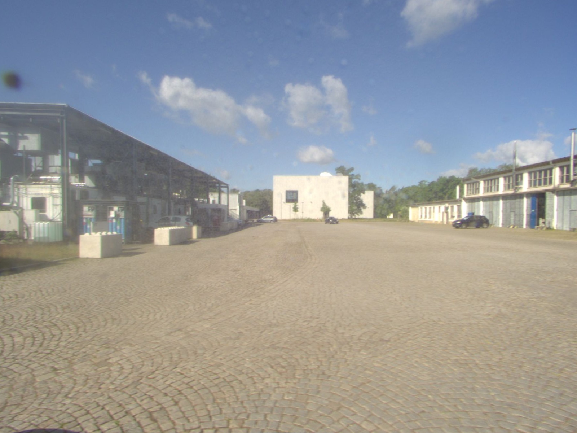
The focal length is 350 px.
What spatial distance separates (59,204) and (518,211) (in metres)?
49.5

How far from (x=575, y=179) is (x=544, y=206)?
9372mm

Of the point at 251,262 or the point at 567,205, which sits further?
the point at 567,205

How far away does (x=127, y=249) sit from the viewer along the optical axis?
15.7 meters

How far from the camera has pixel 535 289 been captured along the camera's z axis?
7.45m

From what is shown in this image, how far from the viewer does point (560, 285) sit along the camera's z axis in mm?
7929

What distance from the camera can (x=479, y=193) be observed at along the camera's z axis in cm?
5476

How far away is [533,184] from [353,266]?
138ft

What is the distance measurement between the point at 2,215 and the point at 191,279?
15273 mm

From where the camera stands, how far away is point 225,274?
10.0 meters

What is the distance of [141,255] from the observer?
1363 centimetres

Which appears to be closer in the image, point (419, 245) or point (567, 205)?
point (419, 245)

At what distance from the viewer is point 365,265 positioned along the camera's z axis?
11.2 metres

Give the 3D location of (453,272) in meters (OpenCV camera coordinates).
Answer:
(4.45, 1.46, 9.64)

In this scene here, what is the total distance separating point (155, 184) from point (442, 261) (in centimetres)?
3054

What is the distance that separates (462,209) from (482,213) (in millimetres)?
5190

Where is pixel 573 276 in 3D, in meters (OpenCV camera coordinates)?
(7.20, 1.47, 9.10)

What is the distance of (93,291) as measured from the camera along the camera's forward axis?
23.8 ft

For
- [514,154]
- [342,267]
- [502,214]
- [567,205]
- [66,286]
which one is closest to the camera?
[66,286]

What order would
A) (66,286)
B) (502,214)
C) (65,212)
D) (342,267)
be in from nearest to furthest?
(66,286)
(342,267)
(65,212)
(502,214)

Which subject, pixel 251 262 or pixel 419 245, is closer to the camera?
pixel 251 262

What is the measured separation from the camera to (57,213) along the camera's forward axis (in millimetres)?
18565

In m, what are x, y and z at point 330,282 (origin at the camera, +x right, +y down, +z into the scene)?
(0.99, 1.51, 8.41)
